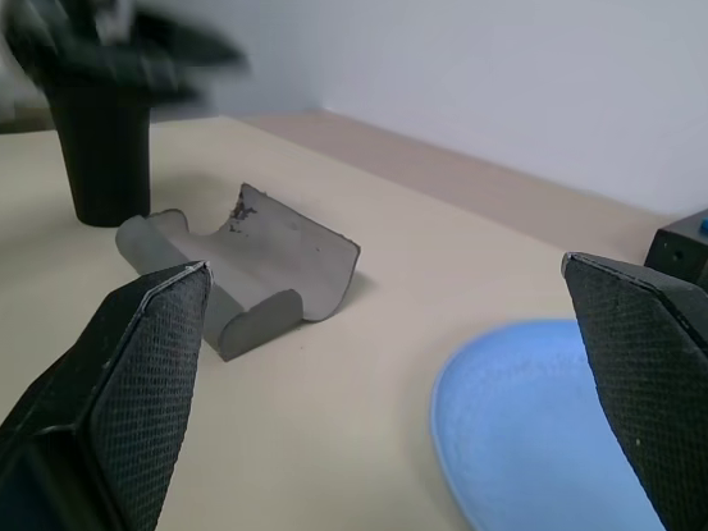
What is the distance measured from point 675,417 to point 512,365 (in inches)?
8.89

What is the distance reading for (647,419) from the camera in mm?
75

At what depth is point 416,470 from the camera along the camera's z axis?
0.229 m

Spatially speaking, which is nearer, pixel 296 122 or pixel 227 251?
pixel 227 251

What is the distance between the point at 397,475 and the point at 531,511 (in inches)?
2.21

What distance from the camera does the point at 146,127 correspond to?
39.2 cm

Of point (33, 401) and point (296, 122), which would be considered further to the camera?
point (296, 122)

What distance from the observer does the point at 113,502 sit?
0.200ft

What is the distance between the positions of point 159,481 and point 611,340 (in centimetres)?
7.4

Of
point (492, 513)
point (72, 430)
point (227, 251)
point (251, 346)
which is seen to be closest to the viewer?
point (72, 430)

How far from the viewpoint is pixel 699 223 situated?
44.9 centimetres

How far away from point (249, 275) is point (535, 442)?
0.214 metres

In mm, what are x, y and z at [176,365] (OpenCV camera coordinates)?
(-28, 16, 80)

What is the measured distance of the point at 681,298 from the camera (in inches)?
2.86

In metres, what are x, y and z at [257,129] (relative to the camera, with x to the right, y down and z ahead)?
(-0.150, -0.213, 0.781)

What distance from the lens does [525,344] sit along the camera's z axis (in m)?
0.298

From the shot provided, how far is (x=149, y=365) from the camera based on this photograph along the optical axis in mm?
70
